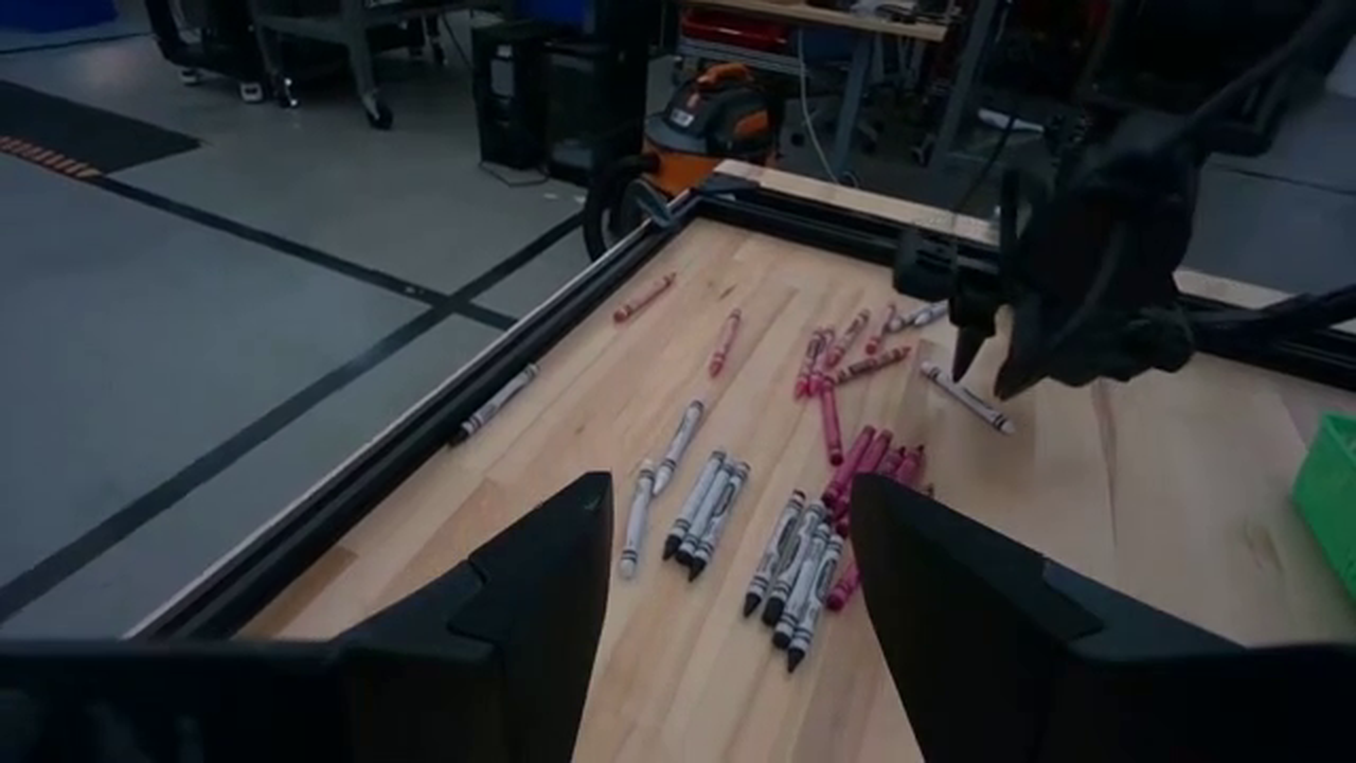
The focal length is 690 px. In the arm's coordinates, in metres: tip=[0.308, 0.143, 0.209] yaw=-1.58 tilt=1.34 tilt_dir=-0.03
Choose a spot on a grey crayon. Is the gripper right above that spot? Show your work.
Grey crayon: pixel (693, 412)
Where the gripper would land: below the image
Error right in the image: about 0.011 m
Error up in the image: about 0.289 m
Image right, in the arm's axes = (cos(yaw), sin(yaw)) = (cos(-1.58), sin(-1.58)) = (-0.009, -1.000)
Image up, in the arm's axes = (-sin(yaw), cos(yaw)) = (1.000, -0.009)
Move = error right * image right + error up * image up = 0.011 * (-0.009, -1.000) + 0.289 * (1.000, -0.009) = (0.289, -0.014) m
Goal = tip + move = (0.308, 0.143) + (0.289, -0.014) = (0.597, 0.129) m
Length of the move = sqrt(0.289^2 + (-0.014)^2) = 0.289 m
Lined up (within 0.02 m)? 0.289 >= 0.02, so no
